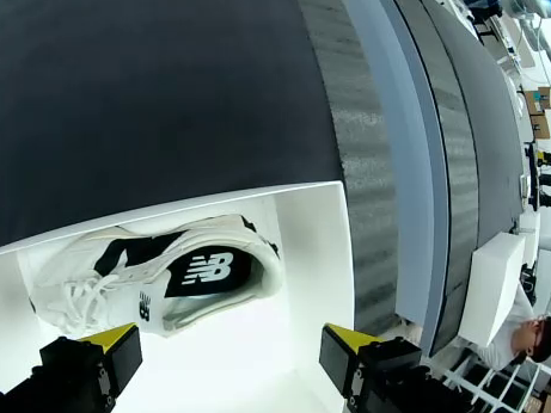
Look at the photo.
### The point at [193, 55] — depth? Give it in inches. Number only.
11.3

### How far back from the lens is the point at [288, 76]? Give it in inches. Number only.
13.4

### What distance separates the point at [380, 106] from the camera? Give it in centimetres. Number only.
42.0

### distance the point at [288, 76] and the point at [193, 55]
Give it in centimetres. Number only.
13.9

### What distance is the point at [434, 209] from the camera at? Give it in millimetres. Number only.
590

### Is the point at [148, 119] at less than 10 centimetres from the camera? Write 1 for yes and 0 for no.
0

